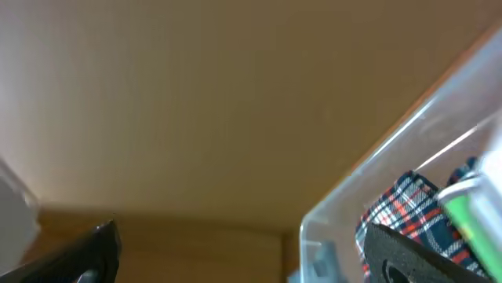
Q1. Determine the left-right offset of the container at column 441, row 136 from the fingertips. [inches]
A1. It comes to 6 in right.

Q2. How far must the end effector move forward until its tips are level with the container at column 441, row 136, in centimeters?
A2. It's 10 cm.

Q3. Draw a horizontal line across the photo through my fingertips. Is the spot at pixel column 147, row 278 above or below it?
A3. The spot at pixel column 147, row 278 appears below the fingertips in the photo.

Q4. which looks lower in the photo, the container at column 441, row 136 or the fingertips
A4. The fingertips are lower in the photo.

